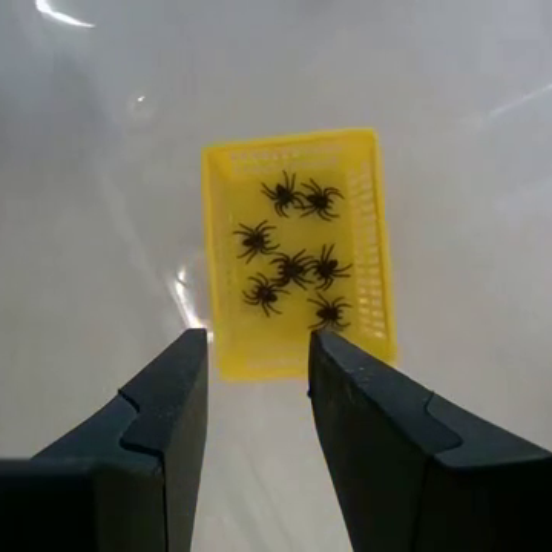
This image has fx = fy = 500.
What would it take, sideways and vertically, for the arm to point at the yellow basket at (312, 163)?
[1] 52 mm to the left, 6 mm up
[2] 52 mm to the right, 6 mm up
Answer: 2
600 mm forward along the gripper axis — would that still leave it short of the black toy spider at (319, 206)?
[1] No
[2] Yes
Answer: 1
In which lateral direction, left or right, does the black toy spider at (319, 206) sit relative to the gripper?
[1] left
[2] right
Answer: 2
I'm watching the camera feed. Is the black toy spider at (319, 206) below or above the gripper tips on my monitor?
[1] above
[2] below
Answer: 1
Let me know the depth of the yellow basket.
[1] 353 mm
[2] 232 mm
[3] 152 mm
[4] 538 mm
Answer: 1
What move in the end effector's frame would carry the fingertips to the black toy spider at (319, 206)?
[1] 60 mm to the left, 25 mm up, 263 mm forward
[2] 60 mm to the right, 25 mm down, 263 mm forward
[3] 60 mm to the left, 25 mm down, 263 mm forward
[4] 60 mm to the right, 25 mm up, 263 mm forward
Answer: 2
